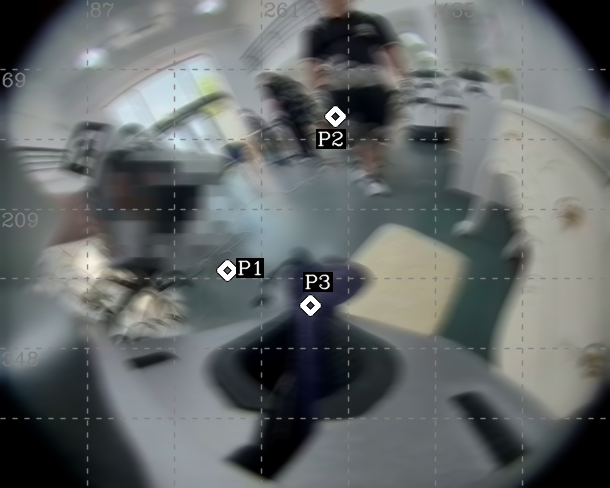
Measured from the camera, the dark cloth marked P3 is 9.7 centimeters away.
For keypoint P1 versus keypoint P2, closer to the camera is keypoint P2.
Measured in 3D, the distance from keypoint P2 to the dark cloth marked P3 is 117.3 centimeters.
